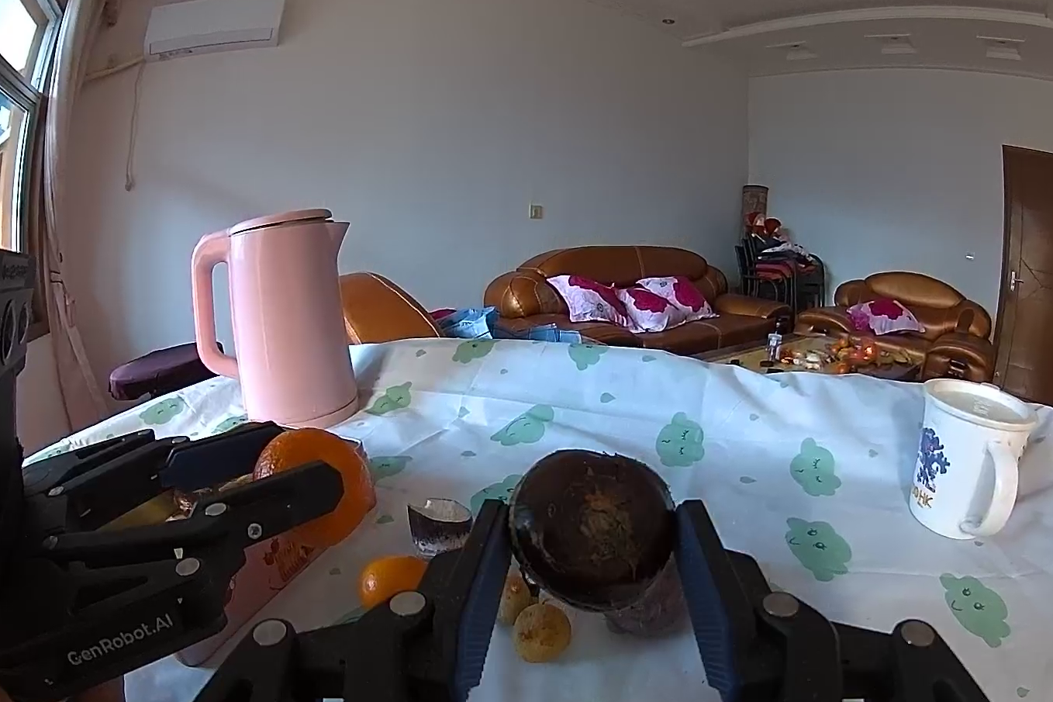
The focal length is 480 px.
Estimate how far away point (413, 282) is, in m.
2.560
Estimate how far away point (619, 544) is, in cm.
10.5
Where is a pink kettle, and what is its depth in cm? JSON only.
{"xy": [293, 371], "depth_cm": 42.1}
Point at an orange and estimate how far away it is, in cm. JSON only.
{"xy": [293, 448], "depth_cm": 15.0}
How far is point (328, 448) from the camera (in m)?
0.156
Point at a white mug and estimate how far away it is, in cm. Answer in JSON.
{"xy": [973, 437], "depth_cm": 23.4}
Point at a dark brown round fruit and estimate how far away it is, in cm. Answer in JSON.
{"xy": [590, 518], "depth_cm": 10.7}
